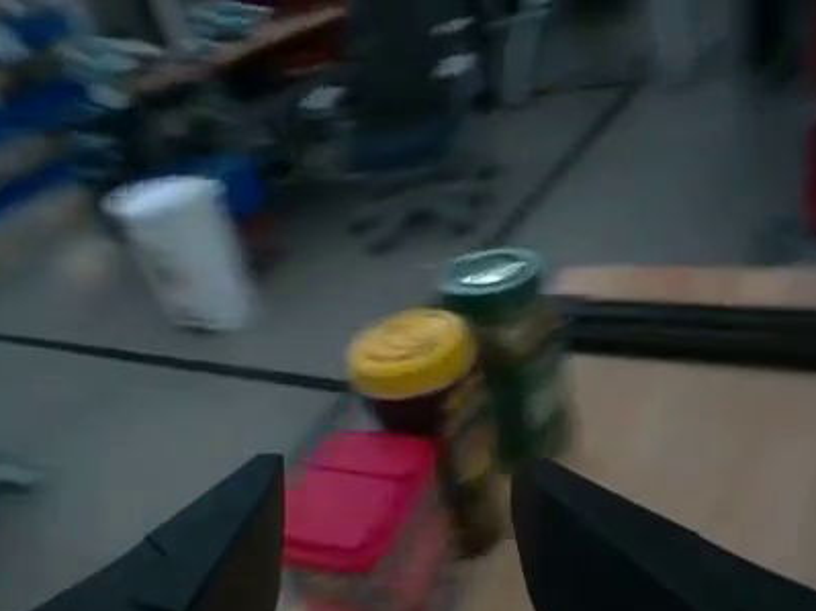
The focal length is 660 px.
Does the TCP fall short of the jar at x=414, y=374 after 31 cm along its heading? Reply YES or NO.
NO.

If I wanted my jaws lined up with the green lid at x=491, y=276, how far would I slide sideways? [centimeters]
5.3 cm to the right.

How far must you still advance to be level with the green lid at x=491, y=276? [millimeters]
Around 189 mm.

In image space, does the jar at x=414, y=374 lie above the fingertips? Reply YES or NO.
YES.

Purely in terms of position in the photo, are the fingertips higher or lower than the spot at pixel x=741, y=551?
Higher.

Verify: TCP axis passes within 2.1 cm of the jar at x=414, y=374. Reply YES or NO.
NO.

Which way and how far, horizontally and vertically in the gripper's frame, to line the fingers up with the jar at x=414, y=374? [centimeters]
1.6 cm to the right / 3.1 cm down.

